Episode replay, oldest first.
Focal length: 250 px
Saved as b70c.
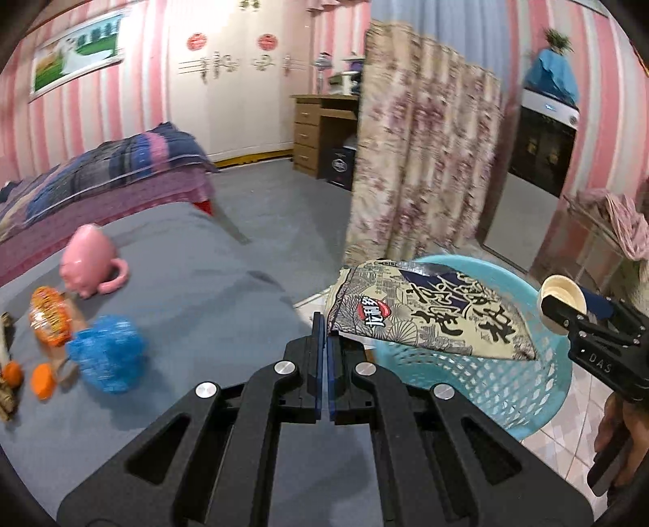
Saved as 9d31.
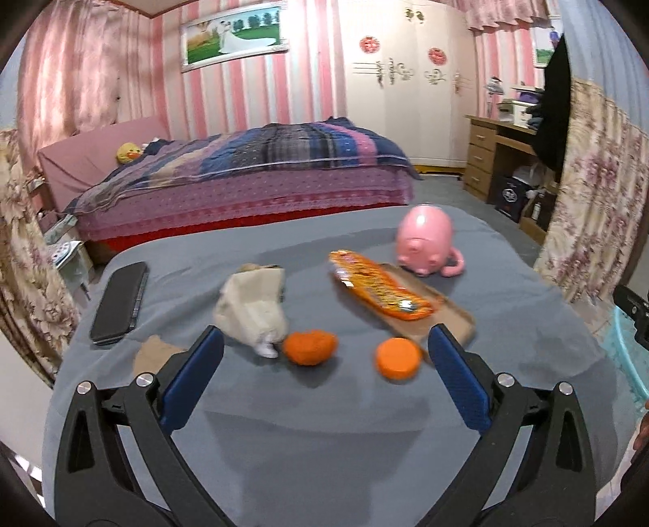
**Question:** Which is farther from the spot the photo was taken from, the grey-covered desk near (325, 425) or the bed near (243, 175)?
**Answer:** The bed.

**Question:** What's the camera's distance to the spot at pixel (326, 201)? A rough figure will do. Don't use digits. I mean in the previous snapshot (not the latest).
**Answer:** One hundred seventy-one centimetres.

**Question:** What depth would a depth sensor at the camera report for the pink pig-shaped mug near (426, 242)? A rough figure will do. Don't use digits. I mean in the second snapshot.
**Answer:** Twenty-eight centimetres.

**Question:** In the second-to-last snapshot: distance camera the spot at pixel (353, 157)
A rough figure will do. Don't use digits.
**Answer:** One hundred seventy-nine centimetres.

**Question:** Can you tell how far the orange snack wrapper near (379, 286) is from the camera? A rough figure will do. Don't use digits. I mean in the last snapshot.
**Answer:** Twenty-nine centimetres.

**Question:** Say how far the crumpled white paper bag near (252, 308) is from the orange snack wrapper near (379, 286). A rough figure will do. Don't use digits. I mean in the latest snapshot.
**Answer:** Fourteen centimetres.

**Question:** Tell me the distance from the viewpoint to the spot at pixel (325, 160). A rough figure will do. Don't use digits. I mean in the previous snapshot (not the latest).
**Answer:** Two hundred centimetres.

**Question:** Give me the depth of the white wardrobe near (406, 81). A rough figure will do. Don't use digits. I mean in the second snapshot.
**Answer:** One hundred ninety-eight centimetres.

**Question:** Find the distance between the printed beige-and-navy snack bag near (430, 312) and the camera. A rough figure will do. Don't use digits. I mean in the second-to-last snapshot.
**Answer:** Eleven centimetres.

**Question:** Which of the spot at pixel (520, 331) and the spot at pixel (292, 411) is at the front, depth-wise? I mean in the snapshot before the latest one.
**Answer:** The spot at pixel (292, 411).

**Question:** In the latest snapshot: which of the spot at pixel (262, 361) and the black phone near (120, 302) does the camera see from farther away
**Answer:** The black phone near (120, 302).

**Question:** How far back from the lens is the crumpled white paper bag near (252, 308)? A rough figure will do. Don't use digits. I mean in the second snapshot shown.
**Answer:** Twenty-four centimetres.

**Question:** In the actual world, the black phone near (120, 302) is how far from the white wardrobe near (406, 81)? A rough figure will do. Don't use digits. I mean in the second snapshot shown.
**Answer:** Two hundred seventy-six centimetres.

